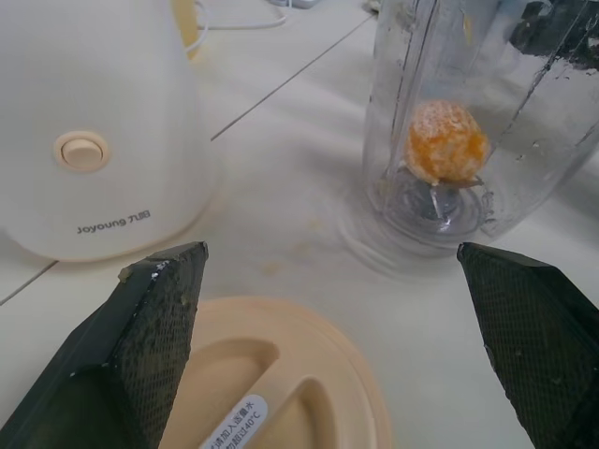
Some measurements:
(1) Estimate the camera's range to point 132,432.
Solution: around 5.9 centimeters
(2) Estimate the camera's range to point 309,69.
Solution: around 41.1 centimeters
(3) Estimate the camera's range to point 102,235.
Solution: around 21.2 centimeters
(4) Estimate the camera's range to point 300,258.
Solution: around 24.8 centimeters
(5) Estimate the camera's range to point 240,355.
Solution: around 18.2 centimeters
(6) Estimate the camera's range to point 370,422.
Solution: around 15.7 centimeters
